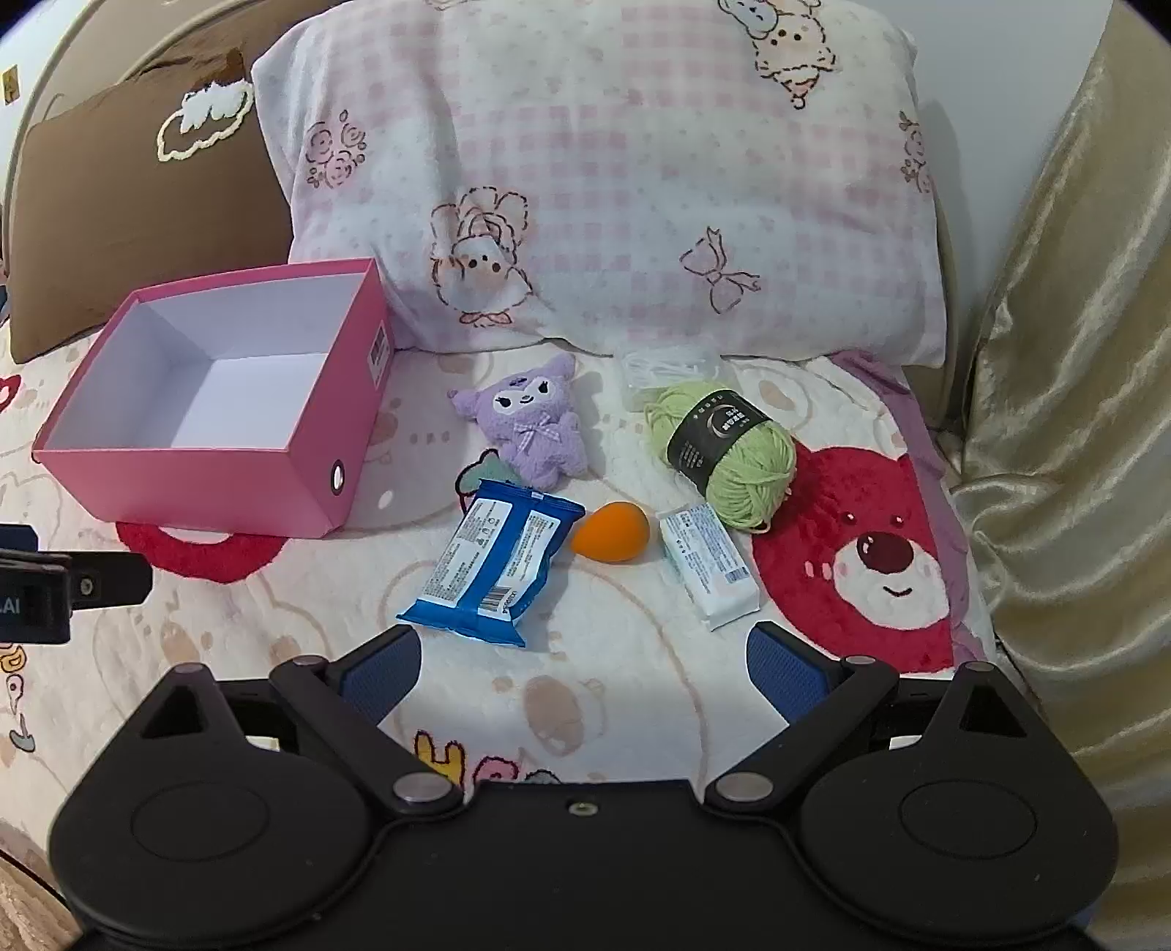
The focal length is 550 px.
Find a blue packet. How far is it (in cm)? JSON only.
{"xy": [491, 564], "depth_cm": 35.8}
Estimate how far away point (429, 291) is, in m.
0.441
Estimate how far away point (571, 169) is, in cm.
40.1
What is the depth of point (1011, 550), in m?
0.546
